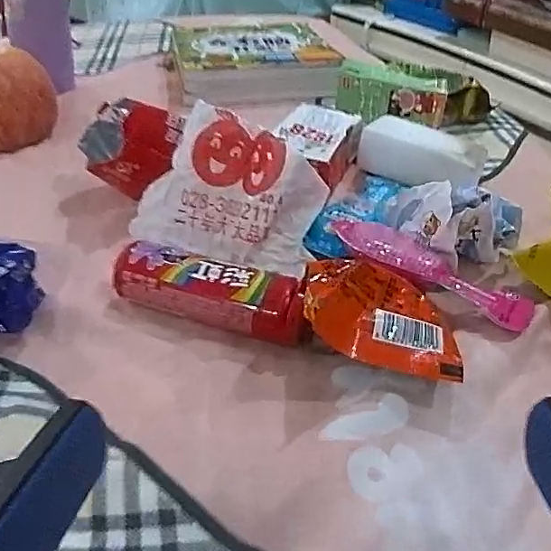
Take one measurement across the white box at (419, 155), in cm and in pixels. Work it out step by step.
True span ≈ 8.1 cm
Opposite edges: (360, 138), (481, 174)
Apparent span = √((481 − 360)² + (174 − 138)²) = 126 px
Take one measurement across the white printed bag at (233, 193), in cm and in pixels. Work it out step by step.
True span ≈ 7.5 cm
Opposite edges: (167, 171), (312, 220)
Apparent span = √((312 − 167)² + (220 − 171)²) = 153 px
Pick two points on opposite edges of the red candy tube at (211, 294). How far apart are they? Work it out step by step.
True span ≈ 2.8 cm
Opposite edges: (205, 325), (218, 263)
Apparent span = √((218 − 205)² + (325 − 263)²) = 63 px
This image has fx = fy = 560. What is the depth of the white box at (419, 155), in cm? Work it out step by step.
Depth = focal length × true span / apparent span = 560 × 8.1 / 126 = 36.0 cm
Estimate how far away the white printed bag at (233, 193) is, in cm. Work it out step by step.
Depth = focal length × true span / apparent span = 560 × 7.5 / 153 = 27.5 cm
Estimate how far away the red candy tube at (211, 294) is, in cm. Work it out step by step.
Depth = focal length × true span / apparent span = 560 × 2.8 / 63 = 24.9 cm
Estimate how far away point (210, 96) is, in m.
0.461
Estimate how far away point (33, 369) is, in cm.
21.7
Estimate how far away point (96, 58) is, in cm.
57.7
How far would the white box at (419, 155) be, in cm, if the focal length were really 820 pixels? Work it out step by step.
Depth = focal length × true span / apparent span = 820 × 8.1 / 126 = 52.7 cm
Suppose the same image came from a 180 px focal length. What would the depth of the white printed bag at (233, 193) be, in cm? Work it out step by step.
Depth = focal length × true span / apparent span = 180 × 7.5 / 153 = 8.8 cm
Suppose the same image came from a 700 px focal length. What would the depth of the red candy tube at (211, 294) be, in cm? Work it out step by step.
Depth = focal length × true span / apparent span = 700 × 2.8 / 63 = 31.1 cm
